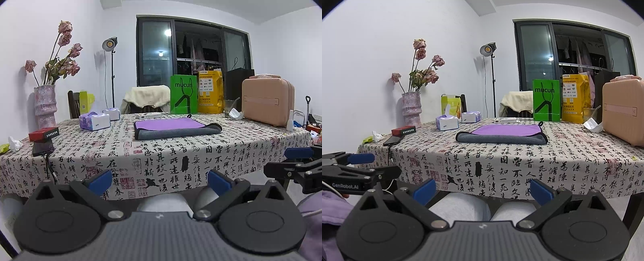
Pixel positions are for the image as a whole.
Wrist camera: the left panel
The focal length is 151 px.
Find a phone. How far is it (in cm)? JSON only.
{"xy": [43, 147], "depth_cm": 35.4}
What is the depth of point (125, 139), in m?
0.466
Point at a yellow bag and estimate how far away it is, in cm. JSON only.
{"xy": [210, 91], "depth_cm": 98.0}
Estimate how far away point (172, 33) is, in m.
2.210
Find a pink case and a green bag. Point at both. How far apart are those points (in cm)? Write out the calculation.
Pink case: pixel (266, 101), depth ≈ 59.1 cm
Green bag: pixel (183, 94), depth ≈ 98.0 cm
Offset across the image ≈ 38.0 cm
Depth offset = 98.0 - 59.1 = 38.9 cm
Distance = √(offset across the image² + depth offset²) = √(38.0² + 38.9²) = 54.4 cm
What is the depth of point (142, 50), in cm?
225.4
